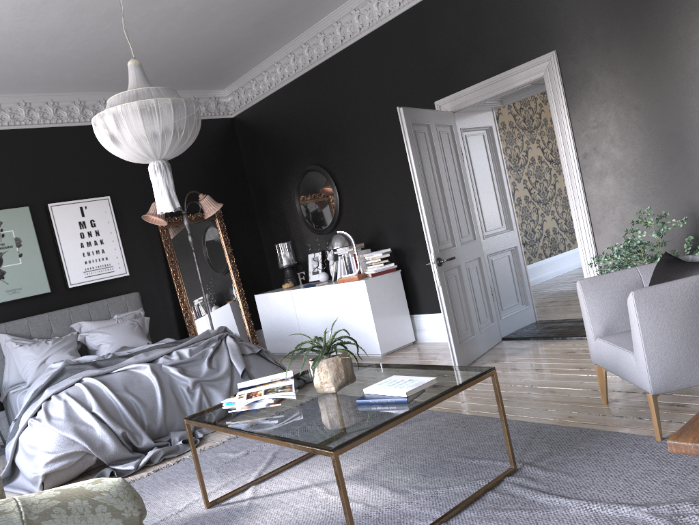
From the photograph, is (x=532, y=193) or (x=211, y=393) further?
(x=532, y=193)

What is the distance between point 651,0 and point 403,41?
8.30ft

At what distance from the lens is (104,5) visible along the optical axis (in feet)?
18.0

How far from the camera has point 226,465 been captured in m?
4.26

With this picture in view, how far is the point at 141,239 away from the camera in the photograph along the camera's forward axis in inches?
318

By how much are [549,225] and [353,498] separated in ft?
25.6

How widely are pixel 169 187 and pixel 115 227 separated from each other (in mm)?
3774

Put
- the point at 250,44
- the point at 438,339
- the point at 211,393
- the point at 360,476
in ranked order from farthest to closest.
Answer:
the point at 250,44 → the point at 438,339 → the point at 211,393 → the point at 360,476

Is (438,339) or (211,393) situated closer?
(211,393)

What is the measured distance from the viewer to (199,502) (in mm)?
3691

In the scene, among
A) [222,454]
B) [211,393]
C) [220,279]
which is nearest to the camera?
[222,454]

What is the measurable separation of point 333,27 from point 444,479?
550 cm

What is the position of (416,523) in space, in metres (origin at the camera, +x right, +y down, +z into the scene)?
(0.31, 1.16, 2.83)

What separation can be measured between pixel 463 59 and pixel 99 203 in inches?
191

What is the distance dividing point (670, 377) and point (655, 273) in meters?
0.74

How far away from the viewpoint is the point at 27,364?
6.49m

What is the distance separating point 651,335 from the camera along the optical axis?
119 inches

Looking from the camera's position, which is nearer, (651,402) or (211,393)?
(651,402)

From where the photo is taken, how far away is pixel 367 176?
7.20m

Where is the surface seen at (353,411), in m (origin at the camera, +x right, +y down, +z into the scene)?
(0.02, 0.65, 2.88)

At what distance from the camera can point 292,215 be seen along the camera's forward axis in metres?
8.52

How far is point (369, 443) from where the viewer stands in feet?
13.2

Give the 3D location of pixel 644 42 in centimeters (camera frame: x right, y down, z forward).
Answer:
(224, -176, 460)
